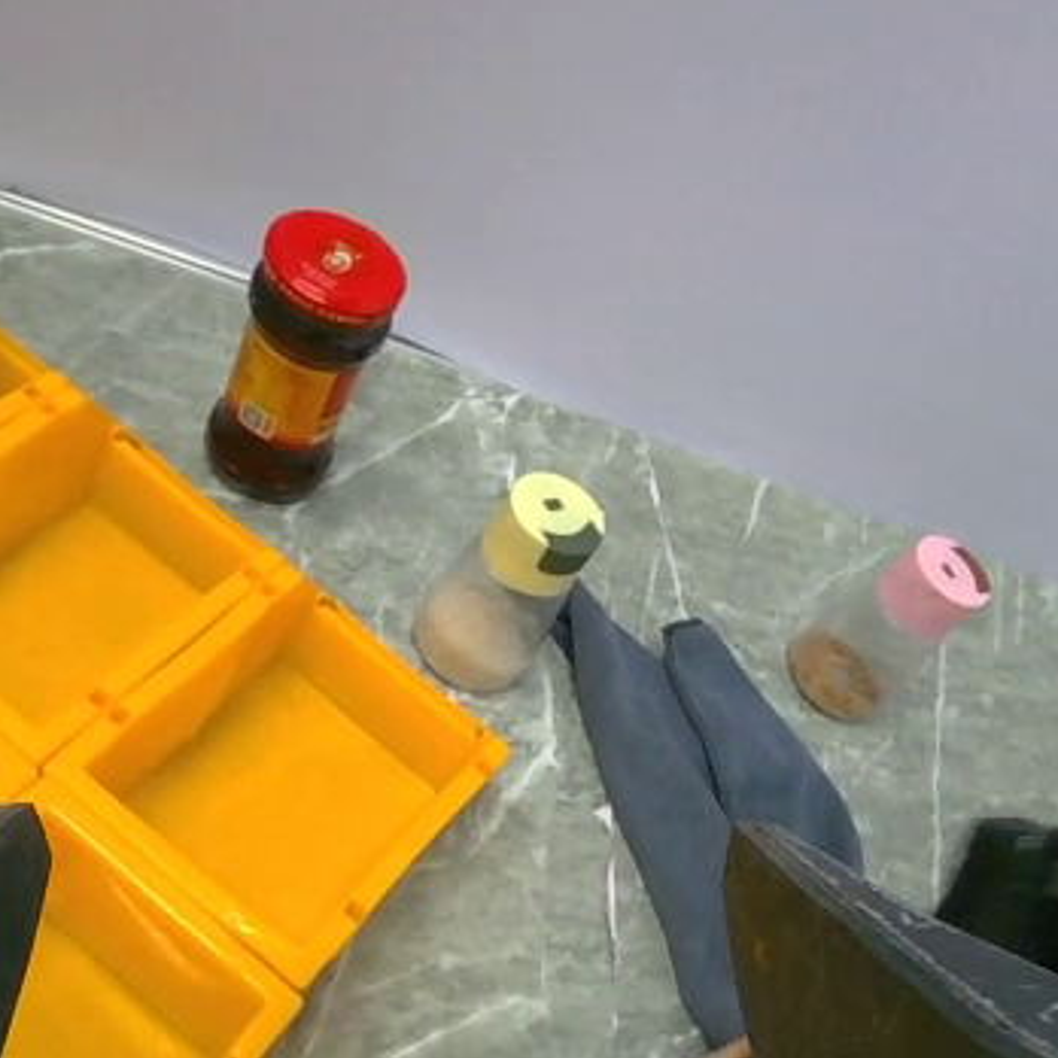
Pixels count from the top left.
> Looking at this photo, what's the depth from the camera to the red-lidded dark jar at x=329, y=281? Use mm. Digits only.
515
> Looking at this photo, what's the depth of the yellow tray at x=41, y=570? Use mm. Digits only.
541
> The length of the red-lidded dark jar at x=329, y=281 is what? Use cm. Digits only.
14.3
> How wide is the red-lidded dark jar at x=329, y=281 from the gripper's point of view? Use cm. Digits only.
5.4
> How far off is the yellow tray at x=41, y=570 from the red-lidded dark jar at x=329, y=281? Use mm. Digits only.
183
